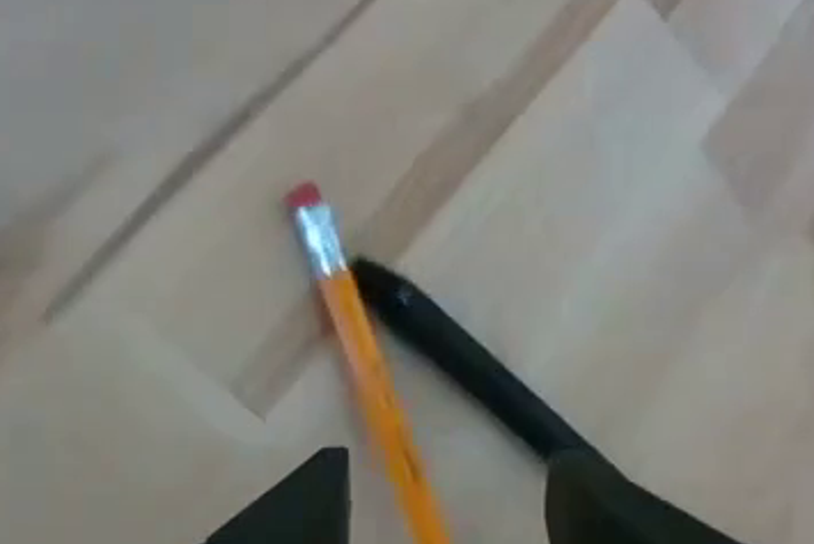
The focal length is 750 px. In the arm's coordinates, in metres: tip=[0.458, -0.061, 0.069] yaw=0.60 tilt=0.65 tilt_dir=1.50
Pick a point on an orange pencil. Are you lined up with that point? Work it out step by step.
Orange pencil: at (374, 356)
Spot straight below the gripper: (320, 476)
Gap right in the image ~ 0.008 m
Gap up in the image ~ 0.025 m
Image right, in the arm's axes = (cos(yaw), sin(yaw)) = (cos(0.60), sin(0.60)) = (0.825, 0.565)
Image up, in the arm's axes = (-sin(yaw), cos(yaw)) = (-0.565, 0.825)
Move = gap right * image right + gap up * image up = 0.008 * (0.825, 0.565) + 0.025 * (-0.565, 0.825) = (-0.008, 0.025) m
Target = tip + move = (0.458, -0.061) + (-0.008, 0.025) = (0.450, -0.036) m
Length of the move = sqrt((-0.008)**2 + 0.025**2) = 0.026 m
Lined up (within 0.02 m)? 0.026 >= 0.02, so no
